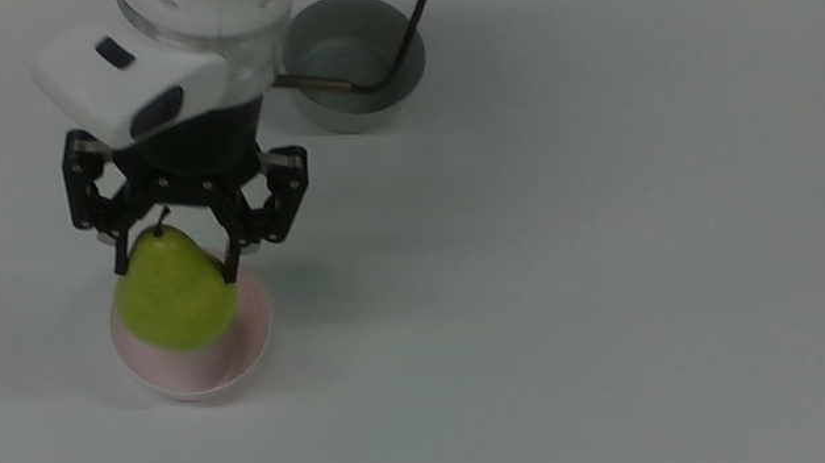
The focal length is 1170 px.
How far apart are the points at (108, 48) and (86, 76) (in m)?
0.019
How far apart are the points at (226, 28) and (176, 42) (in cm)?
2.5
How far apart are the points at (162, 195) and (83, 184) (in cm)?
4.6
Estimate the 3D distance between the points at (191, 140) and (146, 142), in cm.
2.6
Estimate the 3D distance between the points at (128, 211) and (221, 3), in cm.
18.0
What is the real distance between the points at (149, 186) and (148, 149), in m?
0.043
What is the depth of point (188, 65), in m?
0.546
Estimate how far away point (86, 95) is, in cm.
54.4
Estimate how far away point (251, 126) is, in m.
0.624
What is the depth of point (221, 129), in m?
0.602
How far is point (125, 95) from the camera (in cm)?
54.2
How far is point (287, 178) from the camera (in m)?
0.666
